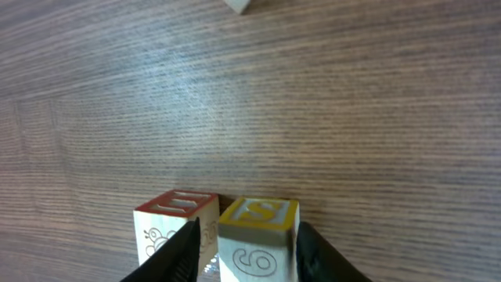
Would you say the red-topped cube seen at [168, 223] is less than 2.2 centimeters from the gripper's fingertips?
No
